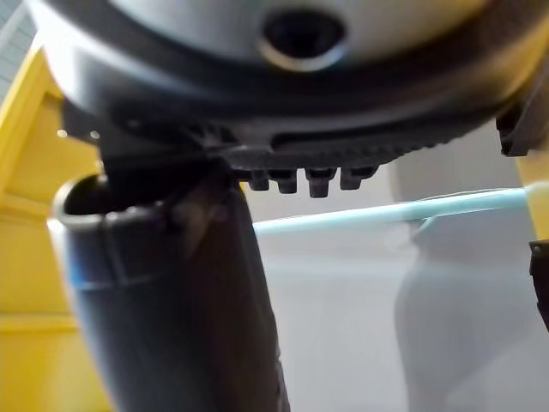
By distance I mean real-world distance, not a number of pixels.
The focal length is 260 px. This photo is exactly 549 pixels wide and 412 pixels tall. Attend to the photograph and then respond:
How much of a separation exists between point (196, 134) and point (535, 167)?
12.3cm

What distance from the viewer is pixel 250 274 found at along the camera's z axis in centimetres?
6.7

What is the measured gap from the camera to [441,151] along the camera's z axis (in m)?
0.164

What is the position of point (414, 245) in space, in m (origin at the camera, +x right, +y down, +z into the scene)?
(0.088, 0.024, 0.170)

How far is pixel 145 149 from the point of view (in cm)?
6.0

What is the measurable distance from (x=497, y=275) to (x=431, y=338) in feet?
0.173

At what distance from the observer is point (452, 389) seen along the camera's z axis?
14.8cm

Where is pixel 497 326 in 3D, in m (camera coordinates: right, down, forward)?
(0.121, 0.065, 0.142)

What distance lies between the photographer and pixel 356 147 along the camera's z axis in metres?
0.066

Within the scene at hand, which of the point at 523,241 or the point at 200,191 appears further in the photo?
the point at 523,241

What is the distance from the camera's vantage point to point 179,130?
61 mm

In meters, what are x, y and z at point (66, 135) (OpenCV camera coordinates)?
(-0.051, -0.018, 0.061)

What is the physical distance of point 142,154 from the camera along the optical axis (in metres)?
0.060

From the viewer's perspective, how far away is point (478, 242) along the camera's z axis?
15.2 cm

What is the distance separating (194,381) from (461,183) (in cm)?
16.9

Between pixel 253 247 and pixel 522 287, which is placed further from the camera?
pixel 522 287

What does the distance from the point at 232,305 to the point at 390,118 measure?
0.186 feet

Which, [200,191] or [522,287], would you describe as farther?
[522,287]

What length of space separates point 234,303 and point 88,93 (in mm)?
56

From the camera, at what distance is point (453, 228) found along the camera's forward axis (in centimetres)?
15.8

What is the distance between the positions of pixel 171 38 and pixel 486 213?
17.3 centimetres
